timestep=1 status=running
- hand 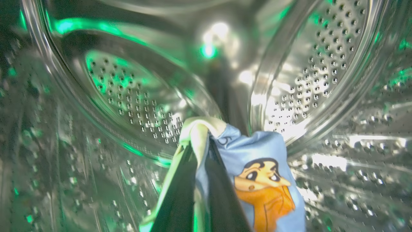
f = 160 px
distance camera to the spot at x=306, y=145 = 27.8cm
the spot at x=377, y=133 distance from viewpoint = 21.0cm
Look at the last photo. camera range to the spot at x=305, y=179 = 27.0cm
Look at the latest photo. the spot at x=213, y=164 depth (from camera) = 7.1cm
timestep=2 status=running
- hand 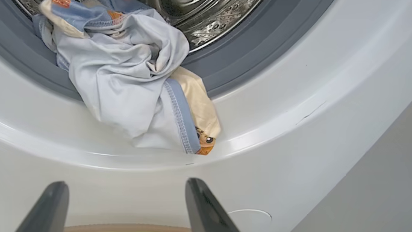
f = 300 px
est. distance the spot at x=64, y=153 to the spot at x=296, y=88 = 25.0cm
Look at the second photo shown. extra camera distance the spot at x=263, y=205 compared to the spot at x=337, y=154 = 6.1cm
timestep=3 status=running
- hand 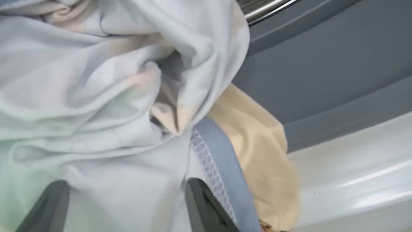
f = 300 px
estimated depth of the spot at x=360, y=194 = 17.9cm
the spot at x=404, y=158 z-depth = 16.1cm
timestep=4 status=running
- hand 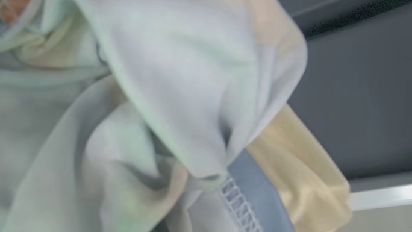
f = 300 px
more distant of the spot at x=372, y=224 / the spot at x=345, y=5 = the spot at x=372, y=224
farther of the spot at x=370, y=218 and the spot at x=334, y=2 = the spot at x=370, y=218
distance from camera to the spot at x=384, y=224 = 46.5cm
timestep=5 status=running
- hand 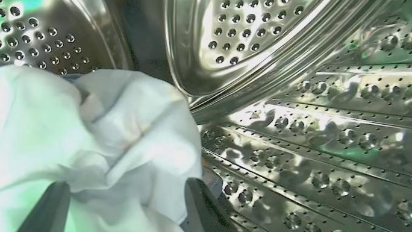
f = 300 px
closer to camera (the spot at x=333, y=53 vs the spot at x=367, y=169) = the spot at x=367, y=169
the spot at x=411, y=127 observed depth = 23.1cm
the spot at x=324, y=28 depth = 30.0cm
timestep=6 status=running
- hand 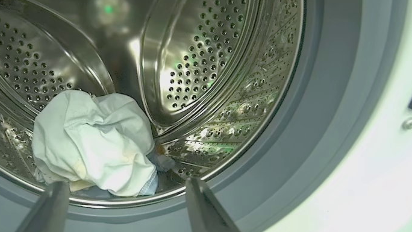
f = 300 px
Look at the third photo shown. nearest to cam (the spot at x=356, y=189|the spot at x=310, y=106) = the spot at x=310, y=106
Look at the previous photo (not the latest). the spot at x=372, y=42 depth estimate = 28.3cm
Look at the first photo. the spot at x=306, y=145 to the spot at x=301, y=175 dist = 5.3cm
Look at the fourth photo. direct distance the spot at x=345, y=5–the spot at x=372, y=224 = 43.0cm
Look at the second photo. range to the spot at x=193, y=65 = 31.6cm
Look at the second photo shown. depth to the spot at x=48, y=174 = 30.8cm
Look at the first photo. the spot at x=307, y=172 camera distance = 27.4cm
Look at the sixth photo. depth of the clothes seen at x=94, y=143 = 28.0cm
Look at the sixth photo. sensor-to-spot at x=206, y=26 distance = 50.3cm
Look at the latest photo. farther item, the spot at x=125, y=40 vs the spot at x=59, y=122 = the spot at x=125, y=40
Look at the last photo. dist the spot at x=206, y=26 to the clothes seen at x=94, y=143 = 30.3cm
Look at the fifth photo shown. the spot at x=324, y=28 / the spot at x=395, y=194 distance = 15.5cm
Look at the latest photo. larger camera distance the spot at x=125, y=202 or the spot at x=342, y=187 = the spot at x=125, y=202
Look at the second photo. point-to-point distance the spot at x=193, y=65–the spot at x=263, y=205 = 24.2cm
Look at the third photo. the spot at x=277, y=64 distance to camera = 15.3cm
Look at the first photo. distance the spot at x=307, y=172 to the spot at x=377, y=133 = 11.8cm
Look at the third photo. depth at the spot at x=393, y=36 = 13.1cm
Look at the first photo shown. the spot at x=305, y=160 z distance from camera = 28.0cm
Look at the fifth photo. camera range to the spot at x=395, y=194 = 21.2cm
